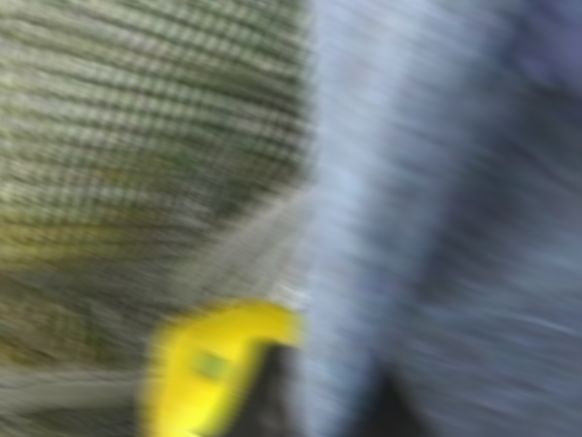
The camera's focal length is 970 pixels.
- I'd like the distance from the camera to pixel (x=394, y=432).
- Around 9.3 centimeters.
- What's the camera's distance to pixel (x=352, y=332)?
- Estimated at 9.9 centimeters.
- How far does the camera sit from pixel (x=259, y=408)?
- Pixel (x=259, y=408) sits about 9.9 centimeters away.
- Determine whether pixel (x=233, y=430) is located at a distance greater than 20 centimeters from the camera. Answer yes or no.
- no
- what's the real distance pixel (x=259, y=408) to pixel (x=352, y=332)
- Around 1.2 centimeters, point to point.
